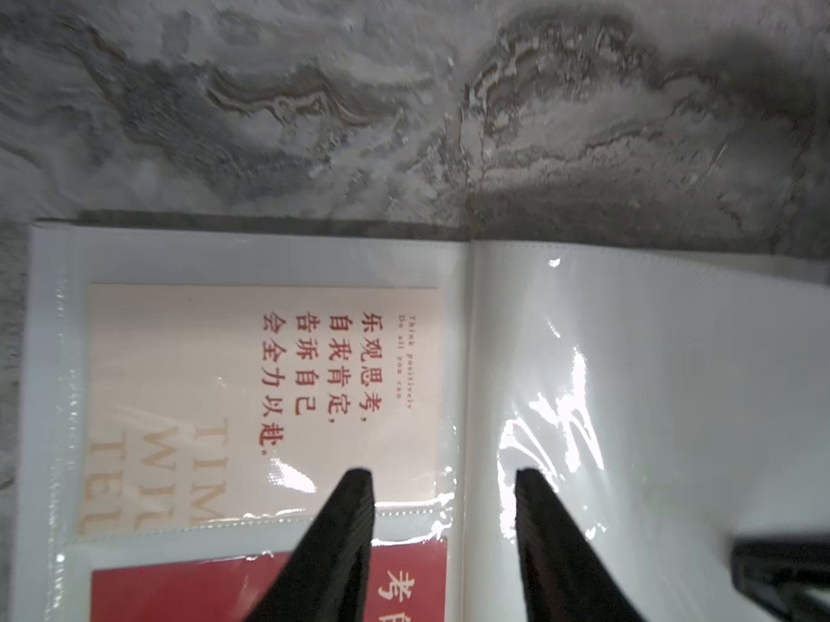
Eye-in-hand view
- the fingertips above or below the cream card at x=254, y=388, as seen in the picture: below
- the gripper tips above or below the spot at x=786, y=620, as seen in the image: above
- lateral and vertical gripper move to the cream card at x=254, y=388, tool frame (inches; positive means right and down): (-3.3, 1.5)
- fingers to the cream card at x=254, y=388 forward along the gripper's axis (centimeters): 7.4
